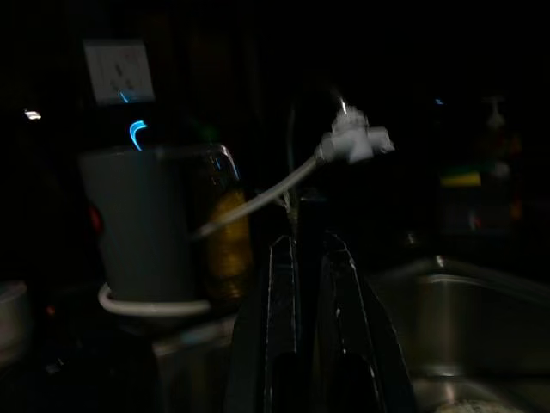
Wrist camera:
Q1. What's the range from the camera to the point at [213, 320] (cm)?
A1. Roughly 49.5cm from the viewpoint.

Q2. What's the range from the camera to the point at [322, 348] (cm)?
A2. Roughly 7.4cm from the viewpoint.

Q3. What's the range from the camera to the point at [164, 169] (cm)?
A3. Roughly 45.7cm from the viewpoint.

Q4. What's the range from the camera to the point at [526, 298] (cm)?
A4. Roughly 46.9cm from the viewpoint.

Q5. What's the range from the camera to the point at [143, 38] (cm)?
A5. Roughly 54.7cm from the viewpoint.

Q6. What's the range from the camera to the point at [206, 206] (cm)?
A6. Roughly 53.1cm from the viewpoint.

